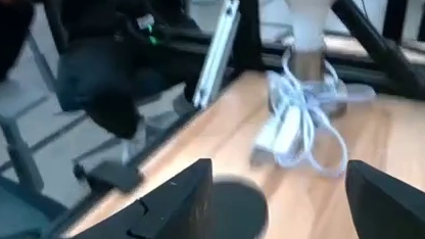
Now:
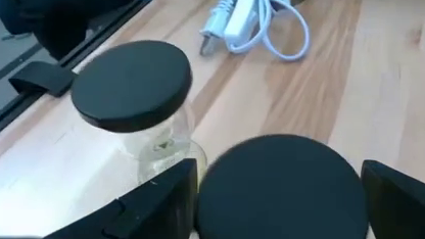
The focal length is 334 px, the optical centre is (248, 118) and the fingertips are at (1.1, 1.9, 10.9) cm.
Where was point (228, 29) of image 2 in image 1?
[277, 145]
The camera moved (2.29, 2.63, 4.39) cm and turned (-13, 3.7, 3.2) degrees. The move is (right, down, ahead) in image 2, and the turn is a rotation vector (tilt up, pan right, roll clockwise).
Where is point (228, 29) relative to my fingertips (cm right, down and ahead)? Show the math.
Same point in image 1: (277, 145)
Lens distortion: small
With the camera's turn undone = (277, 145) rotated by (13, -3.7, -3.2) degrees = (255, 68)
Shift in y = 68 - 29 = 39 px
Pixels from centre = 68 - 118 = -50 px
Depth = (focal length · move down - pixels from centre · move ahead) / shift = (334 · 2.63 - (-50) · 4.39) / 39 = (878.42 - (-219.5)) / 39 = 1097.92 / 39 = 28.2 cm
Right of the camera = (x - centre x) · depth / focal length = (228 - 248) · 28.2 / 334 = -1.7 cm
Down from the camera = (y - centre y) · depth / focal length = (29 - 118) · 28.2 / 334 = -7.5 cm
From the fingertips = (right, down, depth) - fingertips = (-1.7, -7.5, 28.2) - (1.1, 1.9, 10.9) = (-2.8, -9.4, 17.3) cm
Between the fingers? no
